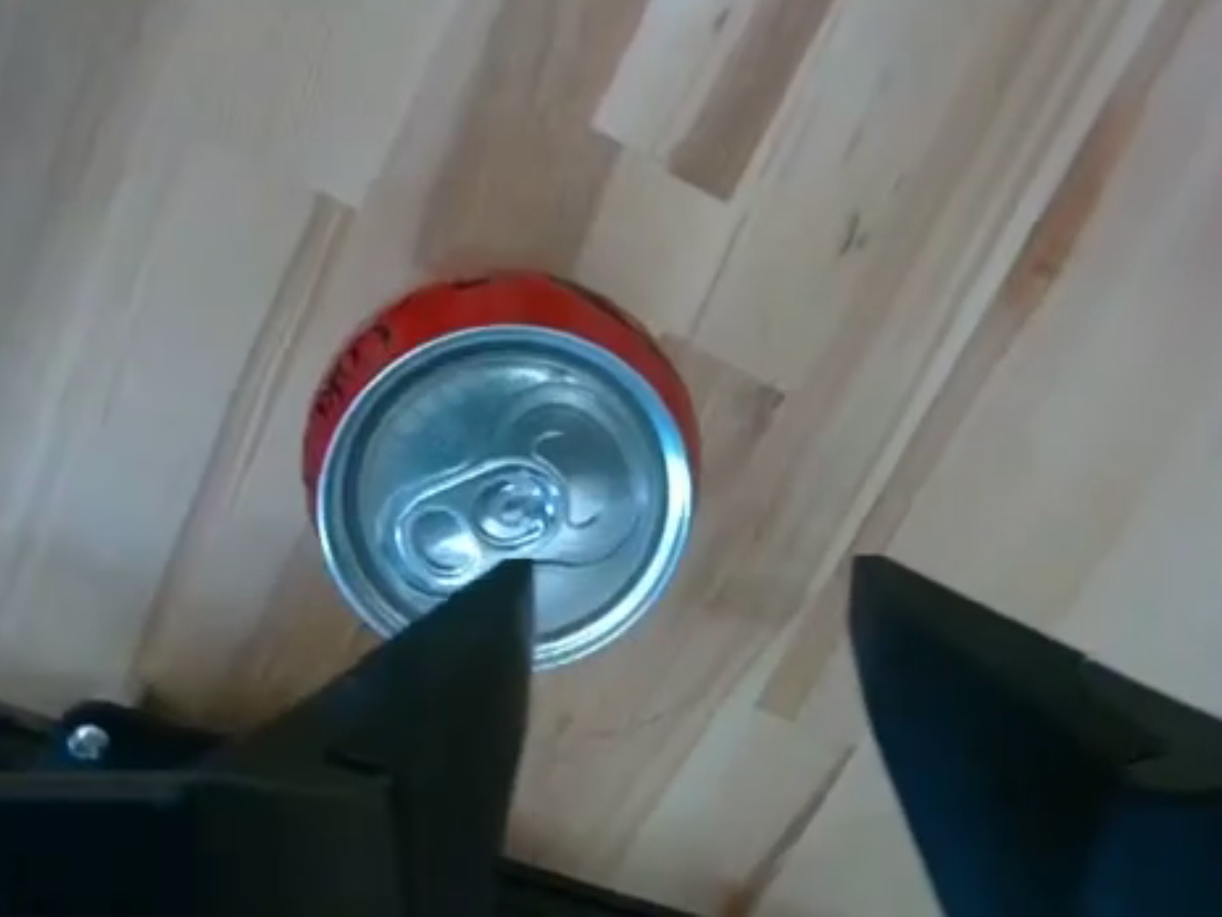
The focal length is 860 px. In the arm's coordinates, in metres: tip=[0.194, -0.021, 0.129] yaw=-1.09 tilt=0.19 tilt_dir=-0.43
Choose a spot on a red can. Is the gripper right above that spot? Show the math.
Red can: at (506, 470)
Spot straight below the gripper: (671, 549)
Offset right in the image ≈ -0.023 m
Offset up in the image ≈ 0.013 m
Image right, in the arm's axes = (cos(yaw), sin(yaw)) = (cos(-1.09), sin(-1.09)) = (0.462, -0.887)
Image up, in the arm's axes = (-sin(yaw), cos(yaw)) = (0.887, 0.462)
Move = offset right × image right + offset up × image up = -0.023 × (0.462, -0.887) + 0.013 × (0.887, 0.462) = (0.001, 0.026) m
Goal = tip + move = (0.194, -0.021) + (0.001, 0.026) = (0.195, 0.005) m
Distance to move = √(0.001² + 0.026²) = 0.026 m
Lined up (within 0.02 m)? 0.026 ≥ 0.02, so no
